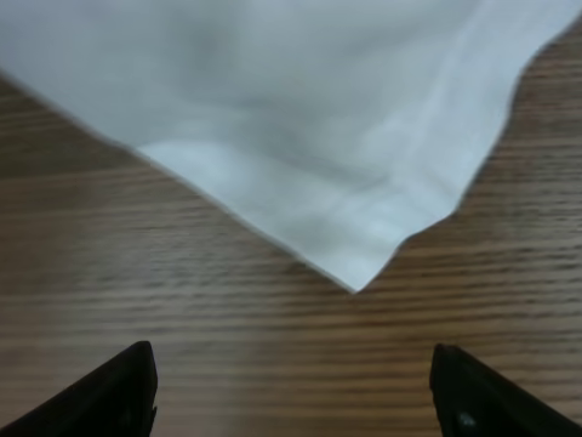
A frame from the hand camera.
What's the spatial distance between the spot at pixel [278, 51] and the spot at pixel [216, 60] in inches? roughly 0.7 inches
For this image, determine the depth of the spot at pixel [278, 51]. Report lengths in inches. roughly 4.0 inches
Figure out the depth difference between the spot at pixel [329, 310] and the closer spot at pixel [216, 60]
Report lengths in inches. roughly 1.3 inches
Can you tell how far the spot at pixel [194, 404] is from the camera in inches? roughly 6.9 inches
